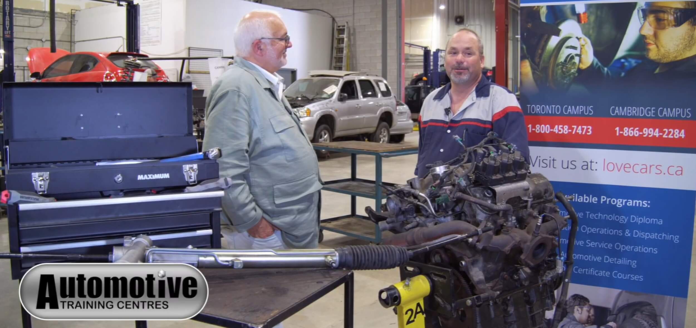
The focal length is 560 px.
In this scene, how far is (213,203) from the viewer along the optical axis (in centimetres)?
167

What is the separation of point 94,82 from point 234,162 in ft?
1.86

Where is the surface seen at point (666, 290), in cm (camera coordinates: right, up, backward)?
(155, -62, -270)

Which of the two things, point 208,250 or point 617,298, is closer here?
point 208,250

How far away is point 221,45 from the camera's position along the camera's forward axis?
13031mm

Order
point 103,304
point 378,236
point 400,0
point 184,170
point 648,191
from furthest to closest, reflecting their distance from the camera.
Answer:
point 400,0, point 378,236, point 648,191, point 184,170, point 103,304

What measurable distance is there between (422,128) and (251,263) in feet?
4.87

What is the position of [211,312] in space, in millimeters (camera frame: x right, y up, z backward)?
(-354, -386, -1439)

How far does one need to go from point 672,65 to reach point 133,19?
989 centimetres

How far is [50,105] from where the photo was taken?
1.70 metres

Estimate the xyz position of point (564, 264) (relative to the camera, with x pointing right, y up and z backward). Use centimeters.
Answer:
(90, -42, -231)

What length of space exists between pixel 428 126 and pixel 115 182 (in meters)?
1.46

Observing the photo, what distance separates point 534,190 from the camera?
2051 mm

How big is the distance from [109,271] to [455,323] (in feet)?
3.64

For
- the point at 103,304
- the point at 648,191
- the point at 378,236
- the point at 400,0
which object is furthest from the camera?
the point at 400,0

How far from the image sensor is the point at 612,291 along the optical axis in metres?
2.80

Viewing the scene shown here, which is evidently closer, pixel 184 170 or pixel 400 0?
pixel 184 170

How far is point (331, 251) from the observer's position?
57.6 inches

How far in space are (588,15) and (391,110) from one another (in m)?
8.31

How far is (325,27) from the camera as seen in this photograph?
15688 millimetres

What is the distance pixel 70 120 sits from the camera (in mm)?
1723

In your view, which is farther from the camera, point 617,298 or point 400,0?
point 400,0

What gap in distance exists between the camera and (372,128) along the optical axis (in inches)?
420
